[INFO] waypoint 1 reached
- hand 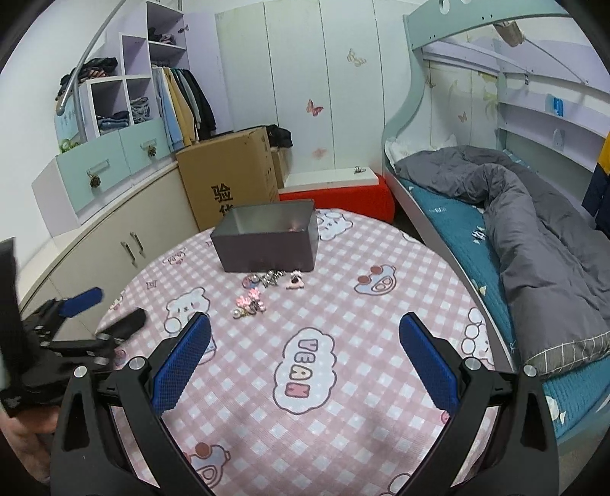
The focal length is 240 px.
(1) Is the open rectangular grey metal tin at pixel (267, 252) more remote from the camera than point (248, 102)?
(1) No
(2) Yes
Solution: 1
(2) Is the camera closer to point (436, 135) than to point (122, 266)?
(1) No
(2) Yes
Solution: 1
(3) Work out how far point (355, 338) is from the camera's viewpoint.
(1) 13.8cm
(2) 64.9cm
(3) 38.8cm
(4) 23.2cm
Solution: 4
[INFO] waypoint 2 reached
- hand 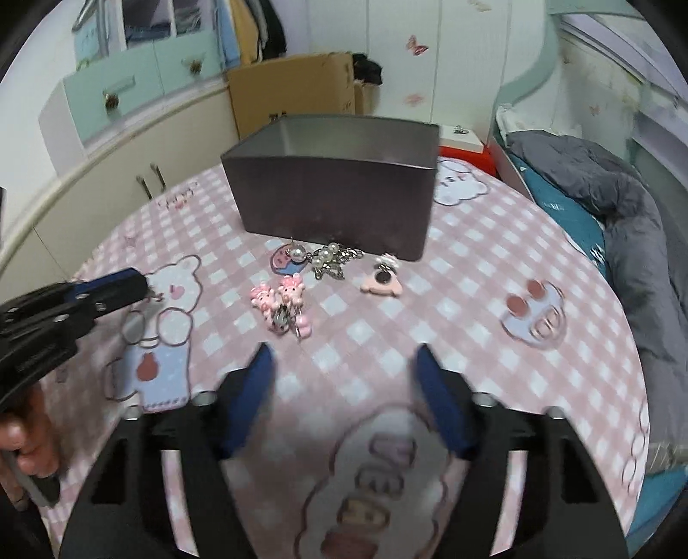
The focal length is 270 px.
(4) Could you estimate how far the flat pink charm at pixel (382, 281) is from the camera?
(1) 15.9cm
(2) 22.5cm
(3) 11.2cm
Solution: 1
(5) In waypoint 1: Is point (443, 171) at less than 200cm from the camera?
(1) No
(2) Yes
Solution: 2
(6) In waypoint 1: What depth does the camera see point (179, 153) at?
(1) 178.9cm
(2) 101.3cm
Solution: 2
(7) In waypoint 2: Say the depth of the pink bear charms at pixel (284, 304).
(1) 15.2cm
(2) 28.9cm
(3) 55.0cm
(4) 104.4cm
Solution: 1
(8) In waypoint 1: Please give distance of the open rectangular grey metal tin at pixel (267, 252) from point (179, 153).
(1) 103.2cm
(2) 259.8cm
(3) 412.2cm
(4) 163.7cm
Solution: 1
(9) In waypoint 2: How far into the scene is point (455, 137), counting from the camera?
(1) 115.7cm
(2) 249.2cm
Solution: 1
